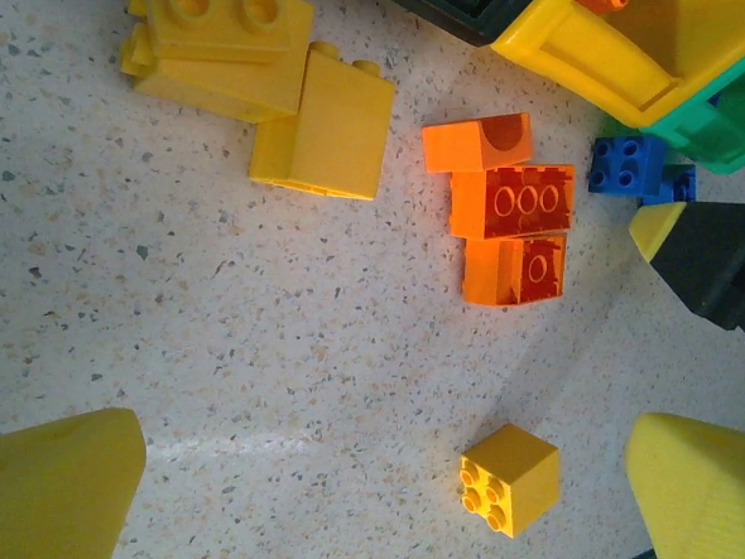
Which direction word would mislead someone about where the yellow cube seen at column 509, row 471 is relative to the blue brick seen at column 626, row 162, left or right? right
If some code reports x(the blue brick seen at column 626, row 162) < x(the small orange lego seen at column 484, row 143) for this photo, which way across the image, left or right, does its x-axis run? left
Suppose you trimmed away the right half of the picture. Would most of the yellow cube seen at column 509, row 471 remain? no
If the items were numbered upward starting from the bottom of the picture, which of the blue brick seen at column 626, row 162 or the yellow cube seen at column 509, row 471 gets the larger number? the blue brick
